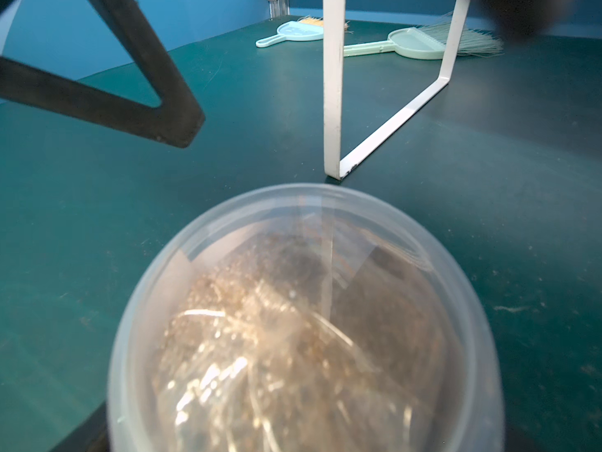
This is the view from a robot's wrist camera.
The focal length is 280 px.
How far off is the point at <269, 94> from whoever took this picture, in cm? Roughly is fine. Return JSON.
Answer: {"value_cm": 33}
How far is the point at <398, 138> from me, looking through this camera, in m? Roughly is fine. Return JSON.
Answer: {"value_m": 0.24}
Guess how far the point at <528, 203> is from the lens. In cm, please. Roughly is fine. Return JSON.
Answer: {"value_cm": 18}
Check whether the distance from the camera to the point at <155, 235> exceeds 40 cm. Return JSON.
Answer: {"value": false}
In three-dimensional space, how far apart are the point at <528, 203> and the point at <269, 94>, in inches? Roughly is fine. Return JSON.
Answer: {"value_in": 11}
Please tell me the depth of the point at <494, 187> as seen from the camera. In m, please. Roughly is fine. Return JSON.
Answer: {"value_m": 0.19}
